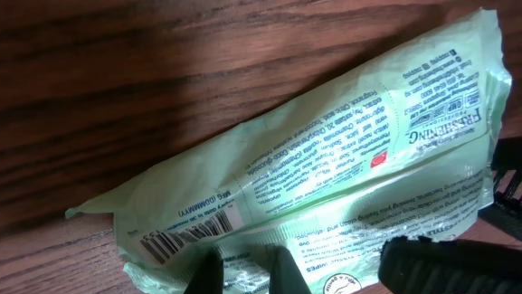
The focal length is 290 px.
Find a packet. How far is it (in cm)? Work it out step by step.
Pixel: (354, 170)
Endpoints: (137, 286), (504, 107)
Span in pixels = sqrt((504 - 137)^2 + (286 - 107)^2) = 408 px
Real span ≈ 12.5 cm
Depth = focal length * real span / span in pixels = 290 * 12.5 / 408 = 8.9 cm
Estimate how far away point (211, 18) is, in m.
0.07
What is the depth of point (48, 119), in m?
0.07
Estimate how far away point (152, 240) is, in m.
0.08
